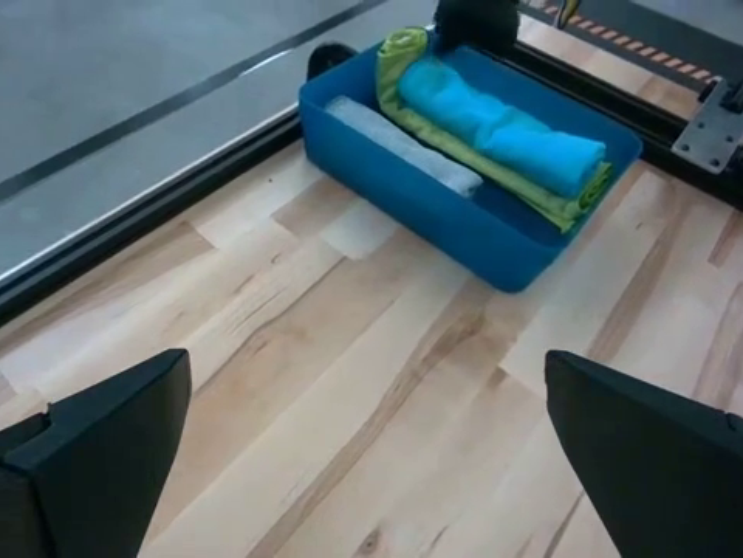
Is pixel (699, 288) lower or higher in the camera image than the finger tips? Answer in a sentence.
Pixel (699, 288) is higher in the camera image.
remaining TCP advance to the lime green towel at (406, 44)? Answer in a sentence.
The along-axis distance from the fingertips to the lime green towel at (406, 44) works out to 16.0 inches.
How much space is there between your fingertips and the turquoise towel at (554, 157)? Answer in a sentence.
The straight-line distance between the gripper tips and the turquoise towel at (554, 157) is 13.6 inches.
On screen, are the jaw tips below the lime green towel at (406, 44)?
Yes.
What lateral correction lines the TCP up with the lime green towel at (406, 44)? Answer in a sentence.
Seen from the wrist camera, the lime green towel at (406, 44) is offset from the fingertips by 2.5 inches right.
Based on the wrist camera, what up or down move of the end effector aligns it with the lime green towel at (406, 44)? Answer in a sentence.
In the wrist view, the vertical jog that puts the tool tip in line with the lime green towel at (406, 44) is 4.2 inches up.
